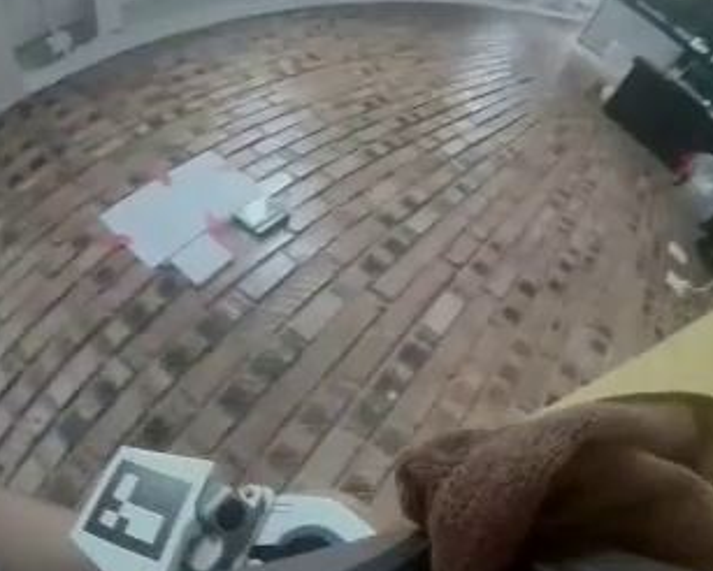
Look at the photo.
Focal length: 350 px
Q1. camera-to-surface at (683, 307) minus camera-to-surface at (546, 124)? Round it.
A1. Approximately -0.51 metres.

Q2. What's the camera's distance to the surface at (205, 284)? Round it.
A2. Approximately 0.68 metres.

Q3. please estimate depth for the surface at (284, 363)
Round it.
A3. Approximately 0.61 metres.

